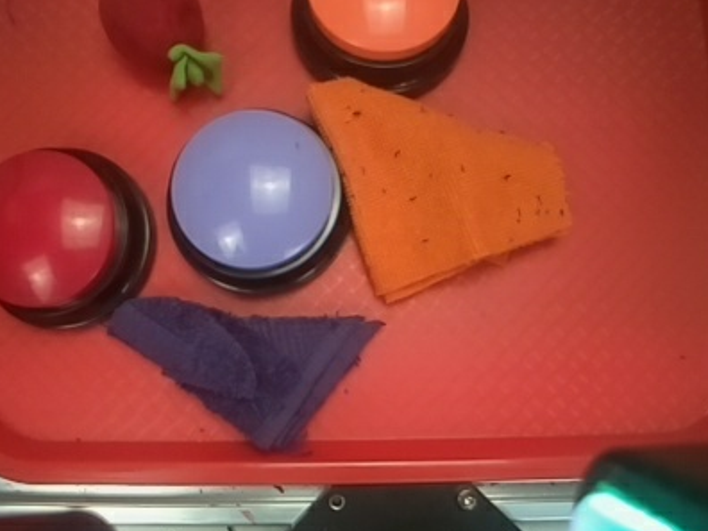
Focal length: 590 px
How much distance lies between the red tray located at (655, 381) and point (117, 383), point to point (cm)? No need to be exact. roughly 29 cm
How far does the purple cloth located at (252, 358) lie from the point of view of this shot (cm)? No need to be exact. roughly 30 cm
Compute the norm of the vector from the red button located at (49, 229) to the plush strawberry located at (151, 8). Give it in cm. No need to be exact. roughly 12 cm
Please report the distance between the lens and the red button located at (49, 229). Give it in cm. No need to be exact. roughly 28 cm
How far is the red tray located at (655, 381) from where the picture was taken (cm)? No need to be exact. roughly 31 cm
